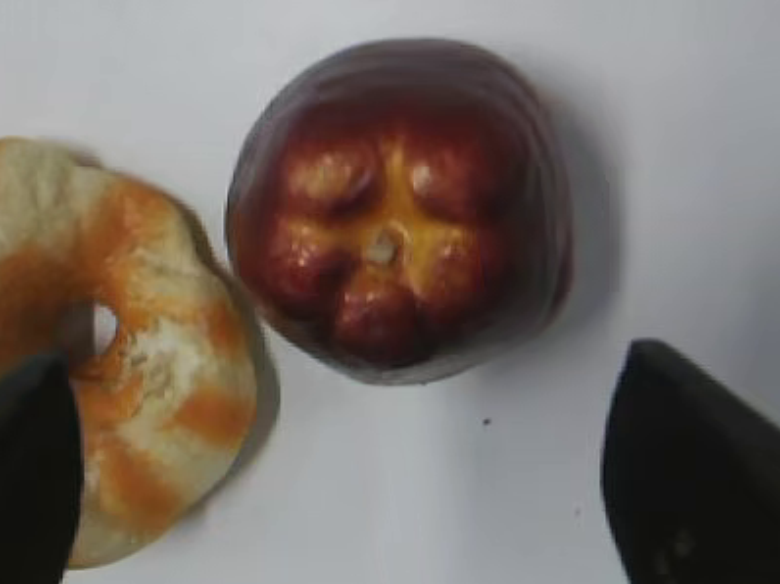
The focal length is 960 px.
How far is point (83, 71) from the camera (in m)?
0.244
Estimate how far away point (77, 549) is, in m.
0.222
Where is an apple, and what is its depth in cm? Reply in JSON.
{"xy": [400, 212], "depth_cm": 15.7}
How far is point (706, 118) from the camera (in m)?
0.215
